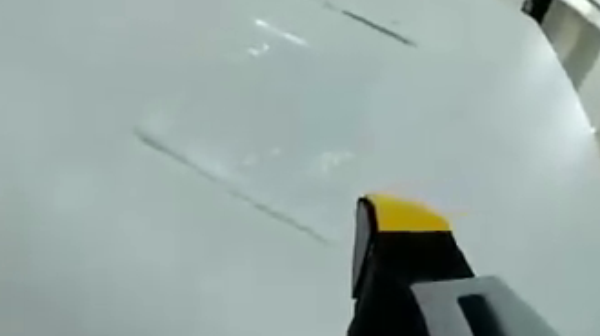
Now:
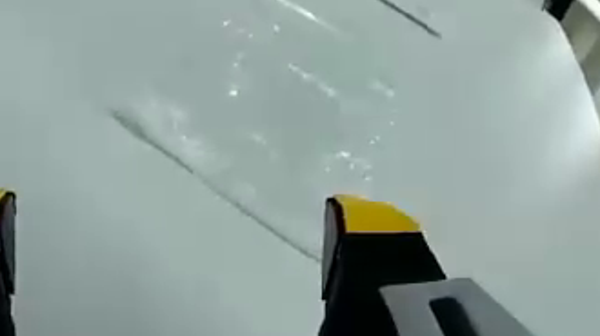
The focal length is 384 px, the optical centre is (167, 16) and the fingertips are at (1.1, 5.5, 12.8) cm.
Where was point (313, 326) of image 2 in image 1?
[342, 323]
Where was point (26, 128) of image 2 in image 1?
[52, 150]
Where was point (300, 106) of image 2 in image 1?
[294, 116]
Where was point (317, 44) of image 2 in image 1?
[306, 62]
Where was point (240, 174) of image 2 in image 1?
[251, 178]
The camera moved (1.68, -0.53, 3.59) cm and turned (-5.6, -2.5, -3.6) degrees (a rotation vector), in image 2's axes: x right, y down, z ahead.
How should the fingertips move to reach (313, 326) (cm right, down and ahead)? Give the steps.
In image 1: (342, 323)
Lens distortion: too large to triangulate
Depth ≈ 14.2 cm
Right of the camera ≈ 7.7 cm
Down from the camera ≈ 16.4 cm
Offset = (right, down, depth) - fingertips = (7.7, 16.4, 14.2) - (1.1, 5.5, 12.8) = (6.6, 10.9, 1.4) cm
Between the fingers? no
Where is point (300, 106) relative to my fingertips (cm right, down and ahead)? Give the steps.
In image 1: (294, 116)
Lens distortion: too large to triangulate
Depth ≈ 27.3 cm
Right of the camera ≈ 10.1 cm
Down from the camera ≈ 6.8 cm
Offset = (right, down, depth) - fingertips = (10.1, 6.8, 27.3) - (1.1, 5.5, 12.8) = (9.0, 1.3, 14.5) cm
Between the fingers? no
